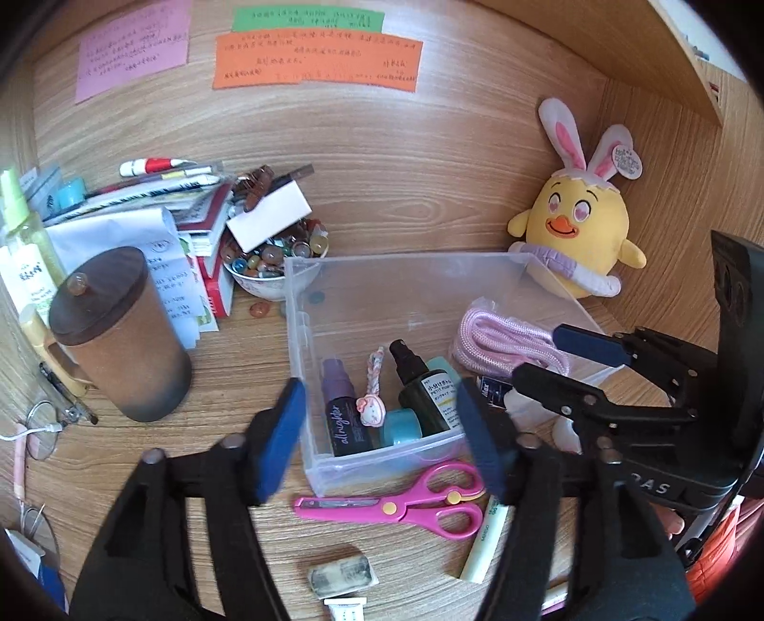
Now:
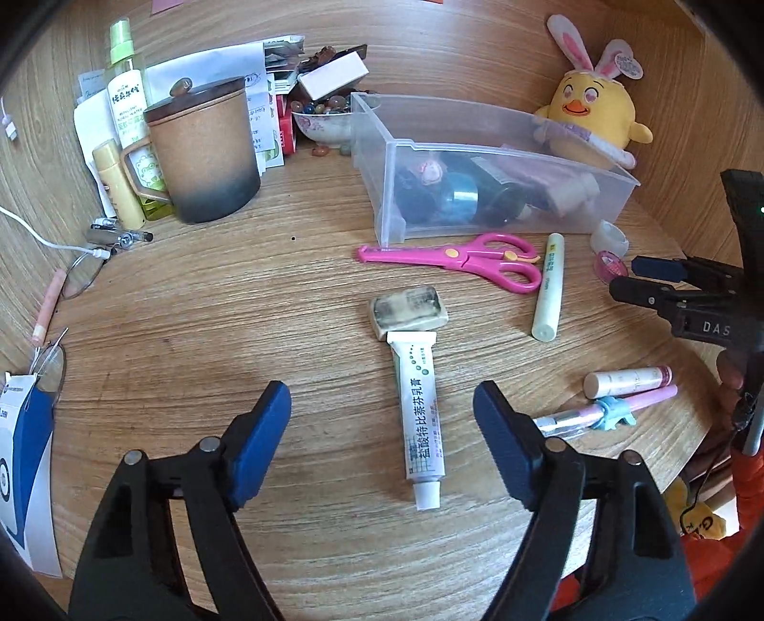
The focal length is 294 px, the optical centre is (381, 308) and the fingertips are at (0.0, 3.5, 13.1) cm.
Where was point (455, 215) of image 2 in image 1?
[397, 453]
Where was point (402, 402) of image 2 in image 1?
out of view
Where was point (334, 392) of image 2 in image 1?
out of view
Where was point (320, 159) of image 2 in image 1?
[259, 322]
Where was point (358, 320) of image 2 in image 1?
[300, 576]
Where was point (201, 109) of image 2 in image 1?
[102, 337]
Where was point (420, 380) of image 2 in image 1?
out of view
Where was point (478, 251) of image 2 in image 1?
[418, 499]
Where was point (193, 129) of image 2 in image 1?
[102, 355]
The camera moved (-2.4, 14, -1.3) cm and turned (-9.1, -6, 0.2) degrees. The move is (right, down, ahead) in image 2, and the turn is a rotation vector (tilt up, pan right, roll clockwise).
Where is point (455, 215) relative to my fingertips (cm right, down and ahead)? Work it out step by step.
In image 1: (397, 453)
Lens distortion: too large to triangulate
Depth: about 19.3 cm
Right of the camera: about 5.1 cm
Down from the camera: about -6.5 cm
From the fingertips = (right, down, depth) - fingertips = (5.1, -6.5, 19.3) - (0.0, 3.5, 13.1) = (5.1, -10.0, 6.2) cm
Between the fingers? no
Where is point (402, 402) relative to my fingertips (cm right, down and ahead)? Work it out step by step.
In image 1: out of view, so can't triangulate
Depth: about 12.3 cm
Right of the camera: about 0.9 cm
Down from the camera: about 4.1 cm
From the fingertips = (right, down, depth) - fingertips = (0.9, 4.1, 12.3) - (0.0, 3.5, 13.1) = (0.9, 0.6, -0.8) cm
Between the fingers? yes
